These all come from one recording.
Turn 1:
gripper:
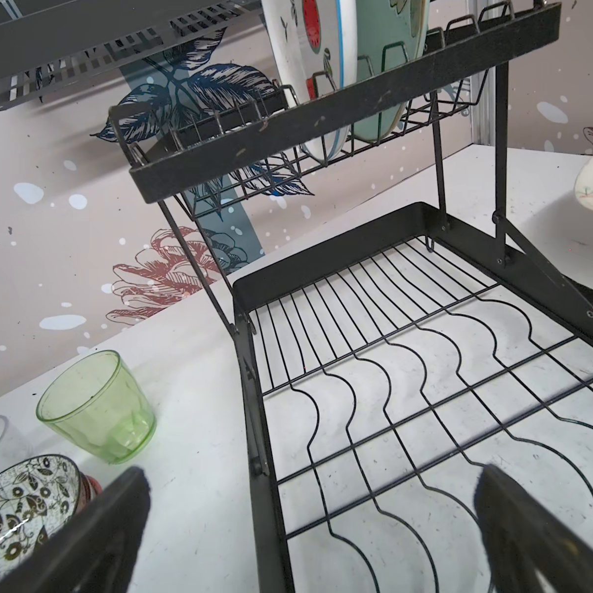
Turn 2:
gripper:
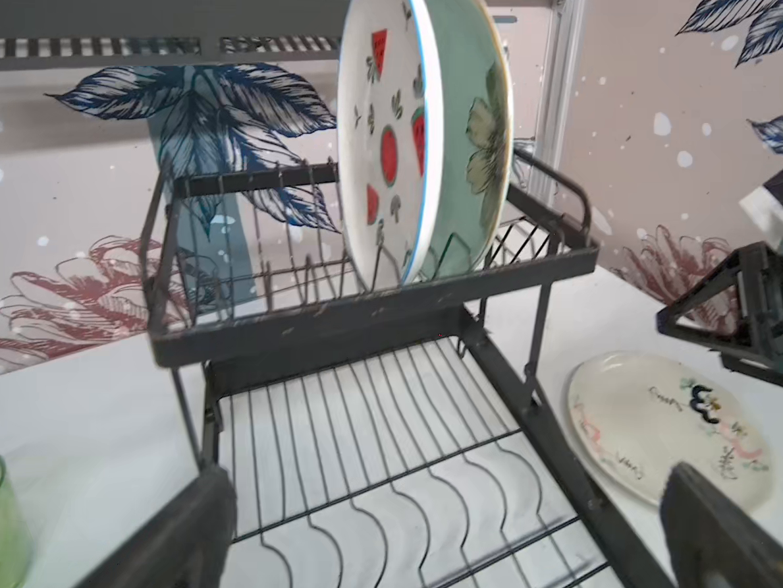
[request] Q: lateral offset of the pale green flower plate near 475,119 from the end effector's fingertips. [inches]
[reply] 0.9 inches right
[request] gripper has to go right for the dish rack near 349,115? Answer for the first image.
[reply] Yes
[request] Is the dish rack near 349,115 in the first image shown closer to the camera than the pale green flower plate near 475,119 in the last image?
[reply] Yes
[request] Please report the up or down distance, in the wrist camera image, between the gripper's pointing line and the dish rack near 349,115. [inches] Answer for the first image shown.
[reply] 3.4 inches up
